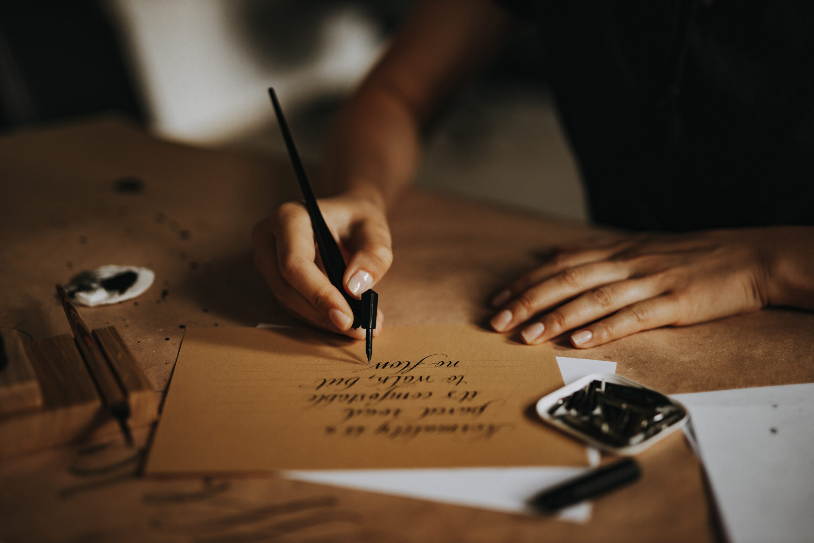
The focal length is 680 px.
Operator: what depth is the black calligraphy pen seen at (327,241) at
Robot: 424 millimetres
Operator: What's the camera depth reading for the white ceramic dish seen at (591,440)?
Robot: 324 millimetres
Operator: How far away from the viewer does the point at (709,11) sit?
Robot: 521 millimetres
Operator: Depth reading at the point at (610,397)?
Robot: 345 millimetres
